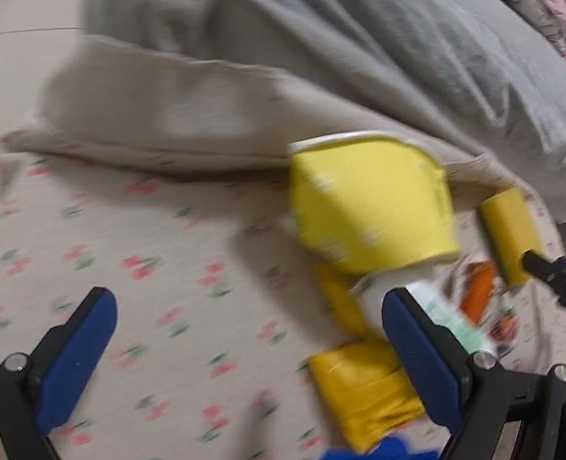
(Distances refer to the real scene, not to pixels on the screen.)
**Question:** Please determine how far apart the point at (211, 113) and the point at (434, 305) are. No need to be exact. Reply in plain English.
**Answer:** In the real scene, the point at (211, 113) and the point at (434, 305) are separated by 150 mm, point to point.

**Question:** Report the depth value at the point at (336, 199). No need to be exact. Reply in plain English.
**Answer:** The point at (336, 199) sits 151 mm from the camera.

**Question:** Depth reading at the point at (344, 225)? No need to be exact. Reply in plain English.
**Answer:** The point at (344, 225) lies at roughly 154 mm from the camera.

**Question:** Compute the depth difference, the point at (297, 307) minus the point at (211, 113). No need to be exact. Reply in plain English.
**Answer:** The depth offset of the point at (297, 307) relative to the point at (211, 113) is 41 mm.

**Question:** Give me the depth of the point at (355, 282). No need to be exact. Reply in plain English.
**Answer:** From the lens, the point at (355, 282) is about 167 mm away.

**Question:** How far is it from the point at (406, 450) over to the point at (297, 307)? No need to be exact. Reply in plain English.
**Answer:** In the real scene, the point at (406, 450) and the point at (297, 307) are separated by 112 mm, point to point.

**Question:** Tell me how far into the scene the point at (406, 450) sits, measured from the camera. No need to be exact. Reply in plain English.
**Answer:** Measured from the camera, the point at (406, 450) is 151 mm away.

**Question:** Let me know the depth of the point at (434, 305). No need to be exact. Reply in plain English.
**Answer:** The point at (434, 305) lies at roughly 163 mm from the camera.

